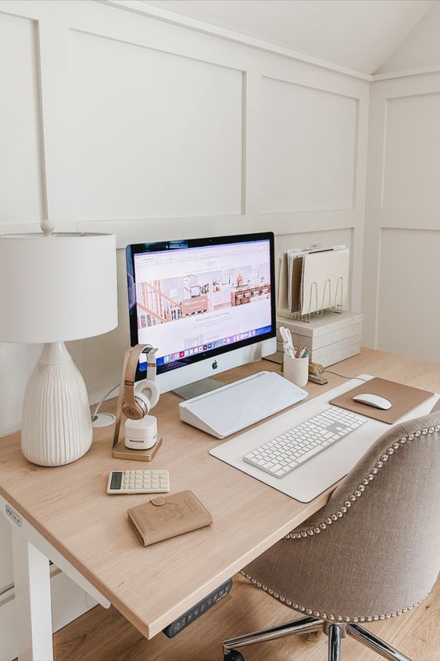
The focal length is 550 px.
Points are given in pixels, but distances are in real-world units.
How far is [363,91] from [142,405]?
75.3 inches

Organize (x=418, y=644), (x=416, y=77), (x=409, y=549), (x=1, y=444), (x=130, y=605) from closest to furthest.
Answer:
(x=130, y=605) → (x=409, y=549) → (x=1, y=444) → (x=418, y=644) → (x=416, y=77)

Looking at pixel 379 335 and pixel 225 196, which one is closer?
pixel 225 196

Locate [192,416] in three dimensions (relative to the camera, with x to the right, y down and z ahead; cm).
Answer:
(-7, 22, 140)

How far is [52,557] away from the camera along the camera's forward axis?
1.06 meters

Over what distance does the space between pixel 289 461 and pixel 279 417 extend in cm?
25

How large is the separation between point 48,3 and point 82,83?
0.62 feet

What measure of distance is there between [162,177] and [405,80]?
133 centimetres

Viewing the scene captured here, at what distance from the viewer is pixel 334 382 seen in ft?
5.74

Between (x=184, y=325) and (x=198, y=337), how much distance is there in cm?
7

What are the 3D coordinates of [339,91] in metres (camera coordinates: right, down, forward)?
(0.50, -1.00, 2.32)

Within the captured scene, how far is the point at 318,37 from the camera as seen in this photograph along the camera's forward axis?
2096 millimetres

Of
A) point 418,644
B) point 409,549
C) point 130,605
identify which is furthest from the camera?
point 418,644

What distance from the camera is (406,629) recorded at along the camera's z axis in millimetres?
1614

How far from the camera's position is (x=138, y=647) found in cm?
156

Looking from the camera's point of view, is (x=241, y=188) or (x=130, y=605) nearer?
(x=130, y=605)

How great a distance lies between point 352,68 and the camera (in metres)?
2.37

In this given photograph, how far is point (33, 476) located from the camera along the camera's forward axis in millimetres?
1180

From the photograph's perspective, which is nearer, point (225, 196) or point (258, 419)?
point (258, 419)

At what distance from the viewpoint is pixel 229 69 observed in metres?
1.84

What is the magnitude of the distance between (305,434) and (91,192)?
866mm

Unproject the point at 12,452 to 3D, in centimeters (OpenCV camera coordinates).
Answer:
(-48, 28, 128)

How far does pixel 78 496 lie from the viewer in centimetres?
111
